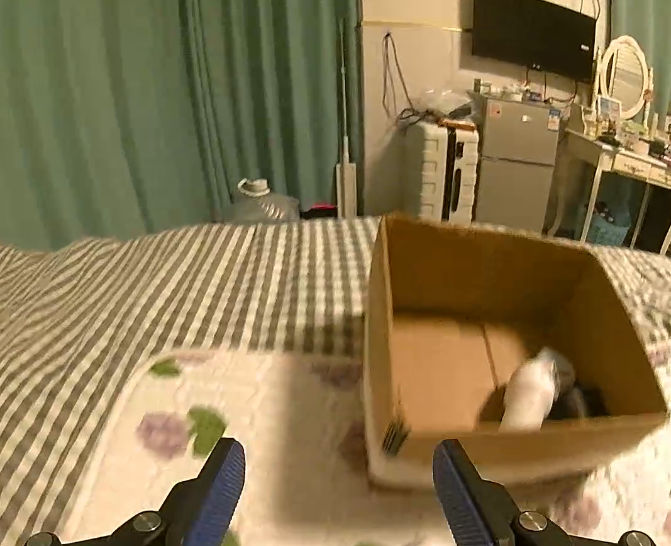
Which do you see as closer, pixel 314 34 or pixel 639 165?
pixel 639 165

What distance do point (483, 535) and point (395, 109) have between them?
7.020ft

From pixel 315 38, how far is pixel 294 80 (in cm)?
27.2

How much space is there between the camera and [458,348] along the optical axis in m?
0.355

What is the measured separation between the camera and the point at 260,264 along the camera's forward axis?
47.0 centimetres

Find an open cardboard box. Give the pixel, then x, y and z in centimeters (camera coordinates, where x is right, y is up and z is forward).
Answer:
(509, 452), at (10.3, -10.1, 19.3)

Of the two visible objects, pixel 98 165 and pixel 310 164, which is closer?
pixel 98 165

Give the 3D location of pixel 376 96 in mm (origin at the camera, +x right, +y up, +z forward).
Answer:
(213, 962, 1938)

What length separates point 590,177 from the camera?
1.699m

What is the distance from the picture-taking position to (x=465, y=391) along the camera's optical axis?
31.9 cm

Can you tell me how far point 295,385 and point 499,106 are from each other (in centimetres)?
170.3

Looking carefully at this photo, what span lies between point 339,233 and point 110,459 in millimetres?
391

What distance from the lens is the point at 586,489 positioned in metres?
0.240

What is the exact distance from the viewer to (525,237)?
0.321m

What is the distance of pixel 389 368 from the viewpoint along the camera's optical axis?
0.205 m

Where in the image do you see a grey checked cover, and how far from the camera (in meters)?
(100, 307), 0.394 meters

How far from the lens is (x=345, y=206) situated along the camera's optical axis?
2261 mm

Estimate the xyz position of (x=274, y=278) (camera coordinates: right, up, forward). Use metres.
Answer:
(-0.071, -0.006, 0.449)
